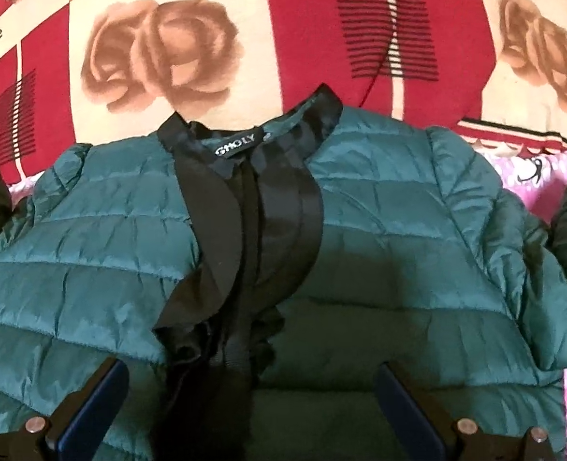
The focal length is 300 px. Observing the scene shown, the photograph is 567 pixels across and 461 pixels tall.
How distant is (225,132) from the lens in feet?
0.898

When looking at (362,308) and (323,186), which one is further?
(323,186)

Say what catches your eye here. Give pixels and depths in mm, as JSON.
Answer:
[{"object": "jacket", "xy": [383, 245], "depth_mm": 184}, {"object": "collar label", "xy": [238, 149], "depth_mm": 239}]

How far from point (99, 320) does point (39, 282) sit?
0.218 feet

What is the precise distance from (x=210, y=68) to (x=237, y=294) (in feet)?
0.818

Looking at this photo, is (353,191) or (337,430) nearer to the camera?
(337,430)

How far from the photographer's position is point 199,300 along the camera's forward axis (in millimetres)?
141

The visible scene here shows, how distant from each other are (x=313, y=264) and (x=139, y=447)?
13.4cm

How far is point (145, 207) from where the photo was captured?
201 millimetres

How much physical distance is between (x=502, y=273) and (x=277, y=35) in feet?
0.946

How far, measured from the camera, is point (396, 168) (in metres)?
0.225

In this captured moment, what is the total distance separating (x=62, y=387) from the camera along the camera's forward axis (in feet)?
0.353

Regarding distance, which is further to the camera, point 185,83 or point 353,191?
point 185,83

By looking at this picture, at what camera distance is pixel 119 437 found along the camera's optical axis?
0.096 metres

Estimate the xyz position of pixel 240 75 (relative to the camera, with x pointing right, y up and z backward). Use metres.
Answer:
(-0.040, 0.164, -0.278)

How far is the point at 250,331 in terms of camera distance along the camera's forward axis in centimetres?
13.3

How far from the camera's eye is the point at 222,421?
0.339 feet

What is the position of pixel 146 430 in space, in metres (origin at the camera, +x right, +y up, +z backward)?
(-0.061, -0.089, -0.101)
